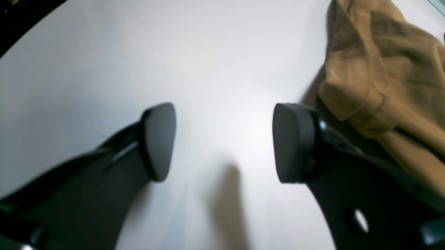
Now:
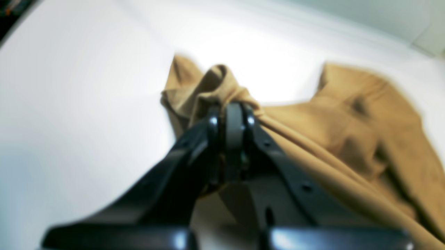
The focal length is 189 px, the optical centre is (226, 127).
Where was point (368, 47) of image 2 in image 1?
out of view
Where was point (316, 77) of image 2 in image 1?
out of view
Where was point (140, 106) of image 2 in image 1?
[297, 58]
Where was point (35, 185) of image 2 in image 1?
[178, 117]
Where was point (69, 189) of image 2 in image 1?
[214, 134]
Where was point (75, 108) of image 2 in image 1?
[224, 41]
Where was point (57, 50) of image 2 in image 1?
out of view
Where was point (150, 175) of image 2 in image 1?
on the gripper
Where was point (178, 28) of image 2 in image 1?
out of view
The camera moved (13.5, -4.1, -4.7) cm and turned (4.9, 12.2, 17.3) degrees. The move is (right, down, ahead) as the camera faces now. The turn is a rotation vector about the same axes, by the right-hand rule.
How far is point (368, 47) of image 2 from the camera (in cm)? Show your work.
Same point in image 1: out of view, so can't triangulate
Depth: about 46.1 cm
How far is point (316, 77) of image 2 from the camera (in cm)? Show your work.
Same point in image 1: out of view, so can't triangulate
Depth: about 37.2 cm
